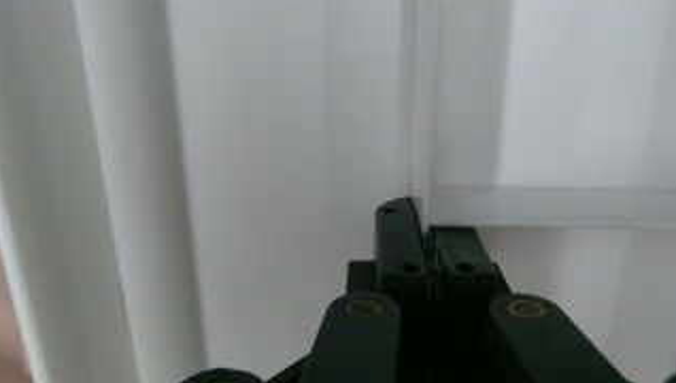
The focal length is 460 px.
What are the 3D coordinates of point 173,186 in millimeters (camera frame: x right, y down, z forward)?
(-58, -2, 171)

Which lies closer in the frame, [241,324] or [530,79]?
[530,79]

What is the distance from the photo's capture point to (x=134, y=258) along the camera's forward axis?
0.18 m

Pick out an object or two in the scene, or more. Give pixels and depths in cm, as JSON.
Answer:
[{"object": "thin white divider wall", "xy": [606, 207], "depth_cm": 11.5}]

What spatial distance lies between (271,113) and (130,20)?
0.171ft

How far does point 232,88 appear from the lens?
0.15 meters

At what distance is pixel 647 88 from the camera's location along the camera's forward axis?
0.404 feet

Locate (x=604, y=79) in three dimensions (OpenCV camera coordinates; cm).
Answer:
(7.5, -3.2, 12.5)

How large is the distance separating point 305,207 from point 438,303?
9.0 centimetres

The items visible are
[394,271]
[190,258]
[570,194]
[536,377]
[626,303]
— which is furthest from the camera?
[190,258]

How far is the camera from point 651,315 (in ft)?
0.49

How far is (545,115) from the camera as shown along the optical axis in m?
0.13

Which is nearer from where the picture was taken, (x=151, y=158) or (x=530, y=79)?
(x=530, y=79)

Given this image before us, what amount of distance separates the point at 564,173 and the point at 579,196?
12mm

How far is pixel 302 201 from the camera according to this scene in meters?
0.16

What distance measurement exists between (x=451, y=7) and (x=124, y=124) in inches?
4.50

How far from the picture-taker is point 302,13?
0.14 meters

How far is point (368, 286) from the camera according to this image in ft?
0.28
